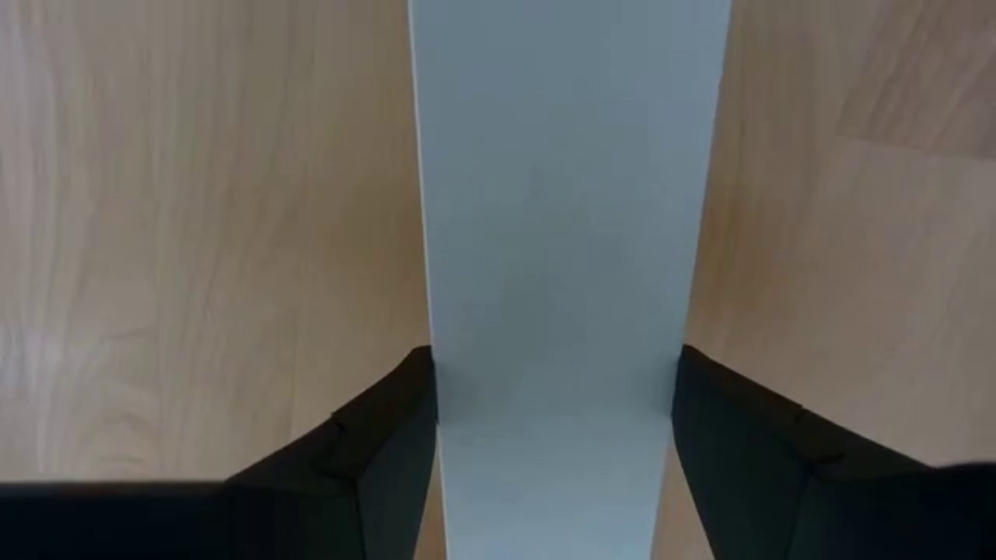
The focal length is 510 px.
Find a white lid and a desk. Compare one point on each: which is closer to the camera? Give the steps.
White lid: pixel (568, 234), depth ≈ 8.7 cm
Desk: pixel (185, 203), depth ≈ 13.6 cm
Depths: 8.7 < 13.6
Closer: white lid
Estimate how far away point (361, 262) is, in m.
0.137
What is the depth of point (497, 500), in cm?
10.8
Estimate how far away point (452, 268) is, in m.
0.089
